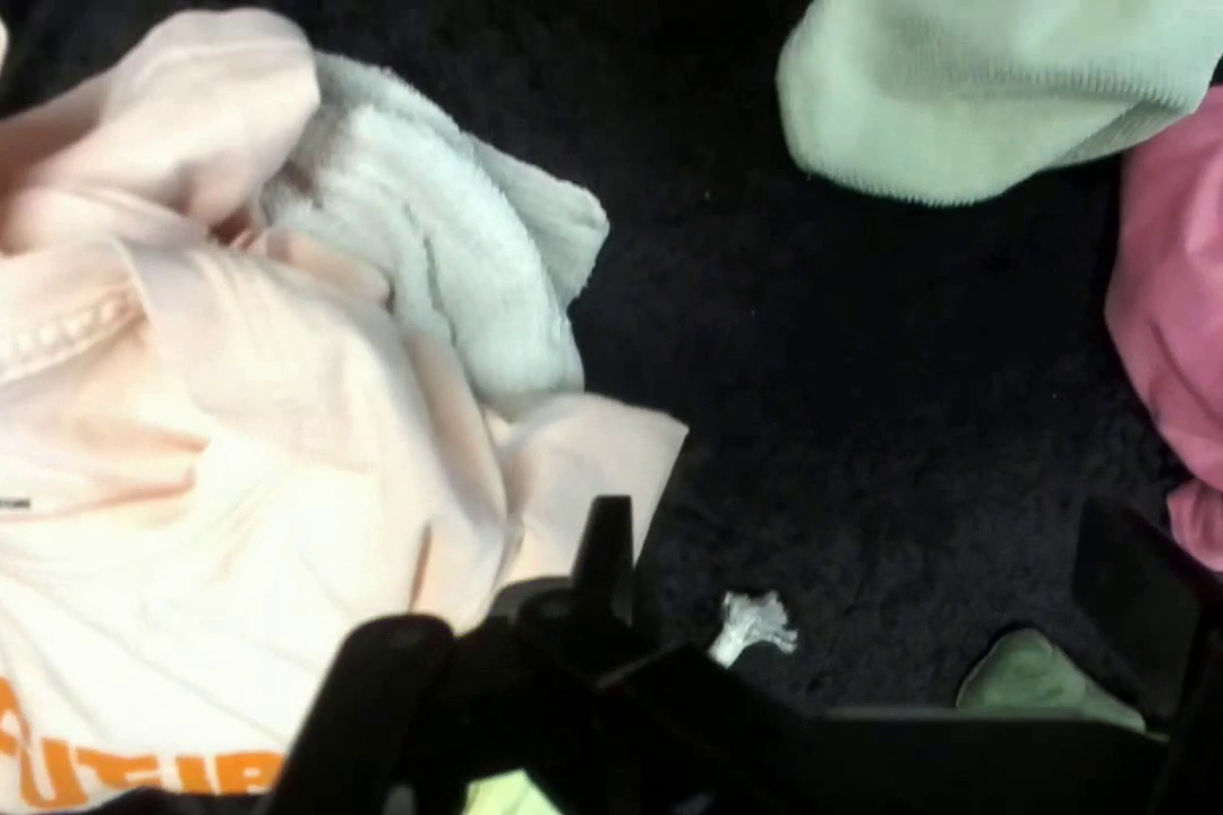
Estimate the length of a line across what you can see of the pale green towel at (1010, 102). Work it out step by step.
Real span ≈ 12.2 cm
Edge pixels: (780, 102), (1198, 102)
Span in the image = 1198 - 780 = 418 px
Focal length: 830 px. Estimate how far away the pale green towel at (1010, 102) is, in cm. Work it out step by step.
Distance from the camera = focal length · real span / span in the image = 830 · 12.2 / 418 = 24.2 cm
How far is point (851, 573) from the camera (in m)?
0.35
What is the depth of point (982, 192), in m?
0.28
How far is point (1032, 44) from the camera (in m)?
0.23
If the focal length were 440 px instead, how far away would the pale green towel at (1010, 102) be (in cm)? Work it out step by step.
Distance from the camera = focal length · real span / span in the image = 440 · 12.2 / 418 = 12.8 cm
